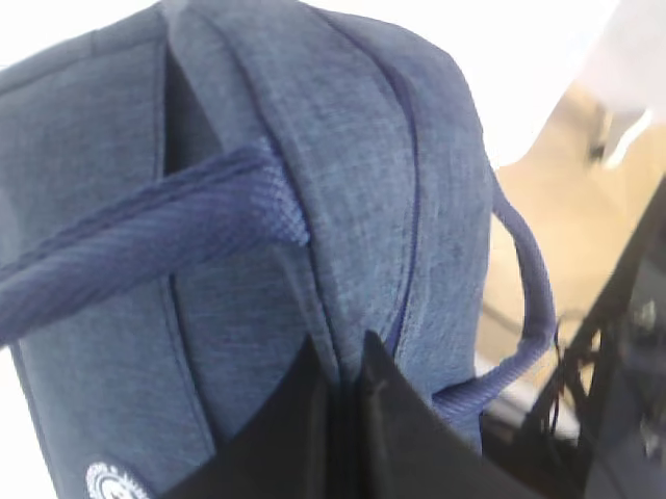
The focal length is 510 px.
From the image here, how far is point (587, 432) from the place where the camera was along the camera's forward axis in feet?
1.668

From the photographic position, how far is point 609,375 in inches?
19.64

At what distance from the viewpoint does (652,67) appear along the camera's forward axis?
1210 millimetres

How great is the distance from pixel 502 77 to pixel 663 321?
273 mm

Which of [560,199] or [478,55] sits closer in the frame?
[478,55]

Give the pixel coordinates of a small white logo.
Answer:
(108,480)

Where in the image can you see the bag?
[312,156]

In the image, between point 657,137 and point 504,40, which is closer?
point 504,40

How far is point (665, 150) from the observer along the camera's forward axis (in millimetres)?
1582

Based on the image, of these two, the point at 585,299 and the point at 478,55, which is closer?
the point at 478,55

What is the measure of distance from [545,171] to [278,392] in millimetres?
1441

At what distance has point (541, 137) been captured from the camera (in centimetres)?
139.4

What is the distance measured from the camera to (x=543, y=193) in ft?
4.536

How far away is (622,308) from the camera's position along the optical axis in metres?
0.479

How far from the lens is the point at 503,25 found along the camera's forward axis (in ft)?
1.522

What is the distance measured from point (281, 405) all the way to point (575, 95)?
1.586m

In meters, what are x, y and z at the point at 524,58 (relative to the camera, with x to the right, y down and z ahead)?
(0.175, -0.159, 0.471)

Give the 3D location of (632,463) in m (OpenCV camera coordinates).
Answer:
(0.286, 0.221, 0.494)

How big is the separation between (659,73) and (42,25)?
1.329 meters
